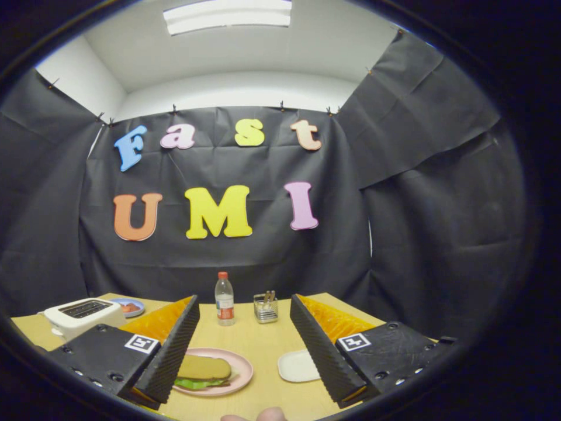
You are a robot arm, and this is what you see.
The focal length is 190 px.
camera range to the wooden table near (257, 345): 387 millimeters
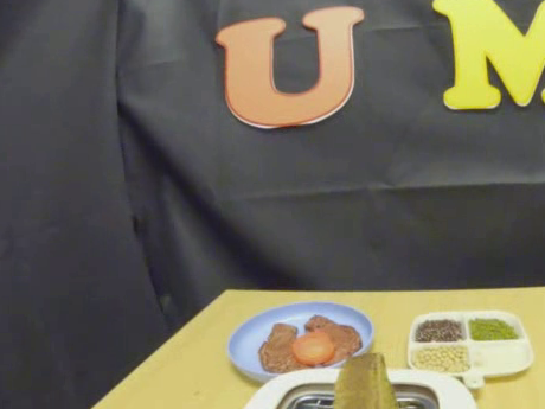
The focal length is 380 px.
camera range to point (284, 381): 201 millimeters
